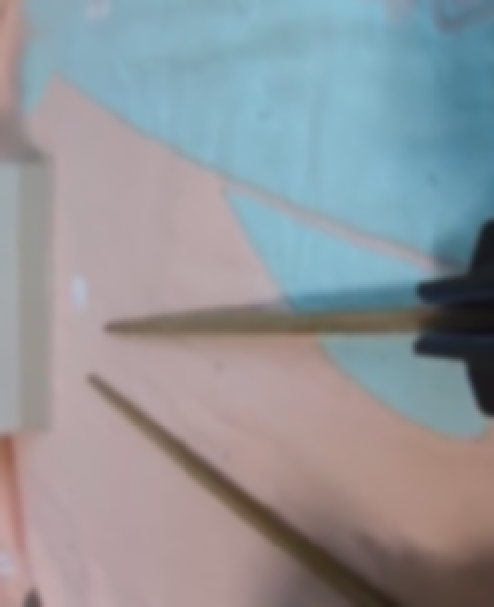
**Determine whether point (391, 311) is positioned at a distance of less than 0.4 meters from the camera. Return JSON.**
{"estimate": true}

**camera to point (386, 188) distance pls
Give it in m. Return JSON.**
{"estimate_m": 0.149}

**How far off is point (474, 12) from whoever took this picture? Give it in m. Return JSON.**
{"estimate_m": 0.120}

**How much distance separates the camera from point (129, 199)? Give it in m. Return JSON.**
{"estimate_m": 0.255}

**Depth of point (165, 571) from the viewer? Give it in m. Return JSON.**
{"estimate_m": 0.269}

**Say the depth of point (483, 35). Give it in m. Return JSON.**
{"estimate_m": 0.120}

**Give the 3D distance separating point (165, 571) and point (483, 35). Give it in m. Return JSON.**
{"estimate_m": 0.282}

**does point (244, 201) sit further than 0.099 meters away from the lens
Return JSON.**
{"estimate": true}

